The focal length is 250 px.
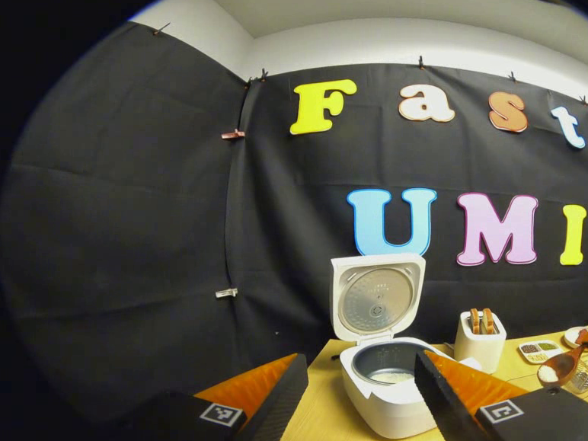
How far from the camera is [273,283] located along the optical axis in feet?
3.195

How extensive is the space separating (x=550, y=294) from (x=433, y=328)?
1.888 ft

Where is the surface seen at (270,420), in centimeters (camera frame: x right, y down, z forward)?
(-1.7, 9.1, 6.9)

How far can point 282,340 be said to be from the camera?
3.123ft

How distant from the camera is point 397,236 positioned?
2.714ft

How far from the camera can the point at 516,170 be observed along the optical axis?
2.148ft

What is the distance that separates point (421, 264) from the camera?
1.658 ft

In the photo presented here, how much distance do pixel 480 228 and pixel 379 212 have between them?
0.398 meters

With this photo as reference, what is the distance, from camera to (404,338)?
525 millimetres

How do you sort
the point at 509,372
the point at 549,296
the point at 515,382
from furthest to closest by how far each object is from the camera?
the point at 549,296 > the point at 509,372 > the point at 515,382

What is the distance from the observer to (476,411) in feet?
0.140

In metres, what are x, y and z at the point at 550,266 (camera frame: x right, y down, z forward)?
(1.019, 0.181, 0.556)

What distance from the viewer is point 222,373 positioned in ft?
2.543

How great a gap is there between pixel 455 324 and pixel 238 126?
1380mm

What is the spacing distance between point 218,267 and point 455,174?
100.6cm

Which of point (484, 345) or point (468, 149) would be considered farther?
point (468, 149)

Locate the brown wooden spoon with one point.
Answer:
[562,364]
